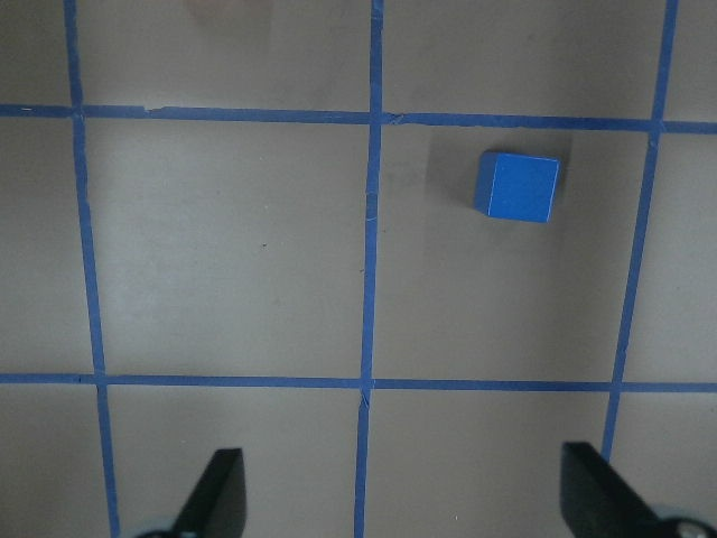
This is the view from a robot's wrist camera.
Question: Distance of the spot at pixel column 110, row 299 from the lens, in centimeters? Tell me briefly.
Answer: Looking through the camera, the spot at pixel column 110, row 299 is about 46.7 centimeters away.

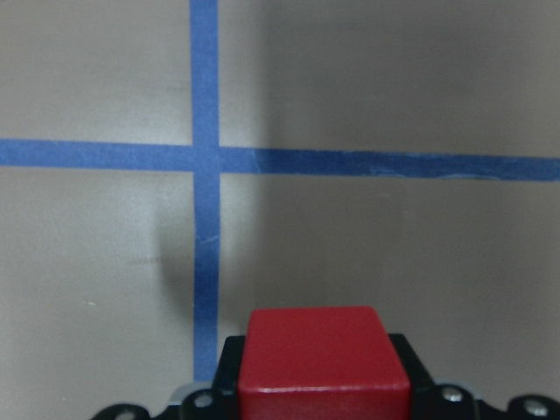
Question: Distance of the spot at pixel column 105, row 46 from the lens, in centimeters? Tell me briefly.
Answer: Looking through the camera, the spot at pixel column 105, row 46 is about 15.7 centimeters away.

